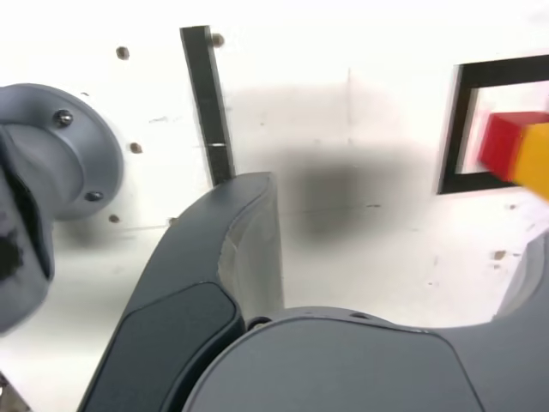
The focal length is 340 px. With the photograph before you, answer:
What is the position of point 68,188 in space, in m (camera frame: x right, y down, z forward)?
(-0.139, -0.012, 0.226)

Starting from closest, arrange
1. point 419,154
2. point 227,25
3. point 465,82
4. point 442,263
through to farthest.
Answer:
point 227,25, point 465,82, point 419,154, point 442,263

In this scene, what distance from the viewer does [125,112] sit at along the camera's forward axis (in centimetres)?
24.2

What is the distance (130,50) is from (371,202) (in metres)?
0.218

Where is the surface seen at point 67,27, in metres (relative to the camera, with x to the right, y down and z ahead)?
(-0.131, -0.115, 0.213)

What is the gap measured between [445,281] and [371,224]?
11.6 centimetres

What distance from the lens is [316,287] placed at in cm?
33.7

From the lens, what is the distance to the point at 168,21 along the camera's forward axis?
0.703ft

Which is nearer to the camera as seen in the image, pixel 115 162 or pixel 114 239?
pixel 115 162

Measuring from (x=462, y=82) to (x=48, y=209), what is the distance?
0.964 ft

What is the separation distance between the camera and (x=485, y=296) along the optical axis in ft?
1.170

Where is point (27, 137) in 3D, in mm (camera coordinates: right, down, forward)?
(-155, -44, 210)

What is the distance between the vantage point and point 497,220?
0.306m

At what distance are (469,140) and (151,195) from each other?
262mm

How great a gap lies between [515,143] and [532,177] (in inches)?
1.06

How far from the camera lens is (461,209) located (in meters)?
0.299

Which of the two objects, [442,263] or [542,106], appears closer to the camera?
[542,106]

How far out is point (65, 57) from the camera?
221 mm

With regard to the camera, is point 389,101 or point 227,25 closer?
point 227,25

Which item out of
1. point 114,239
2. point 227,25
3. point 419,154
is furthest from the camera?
point 114,239

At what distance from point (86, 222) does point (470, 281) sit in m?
0.376

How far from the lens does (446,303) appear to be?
1.174ft

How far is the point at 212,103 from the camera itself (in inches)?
9.52
